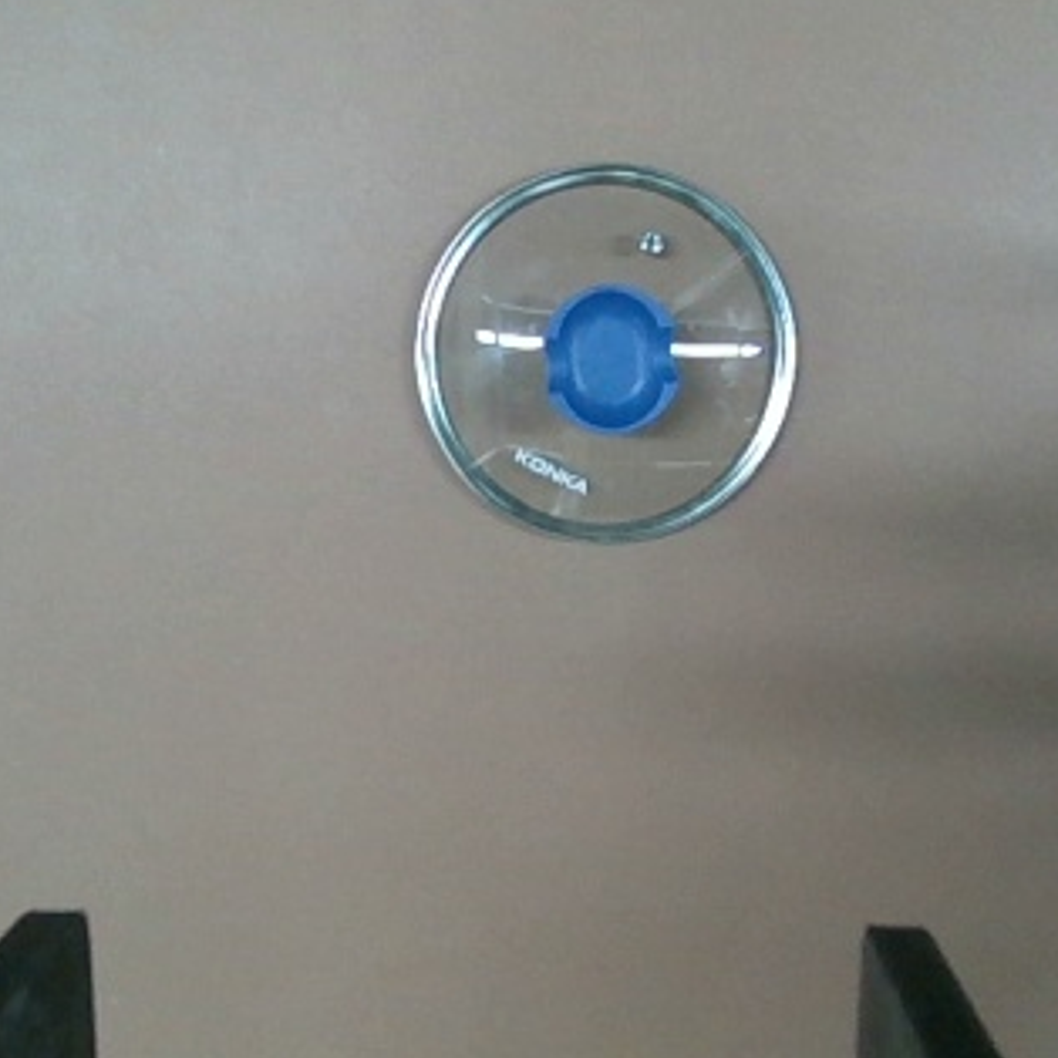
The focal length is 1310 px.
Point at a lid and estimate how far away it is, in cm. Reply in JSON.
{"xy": [604, 338], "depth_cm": 54.7}
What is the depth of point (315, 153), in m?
0.590
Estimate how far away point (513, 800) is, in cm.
63.0
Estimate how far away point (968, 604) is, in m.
0.623
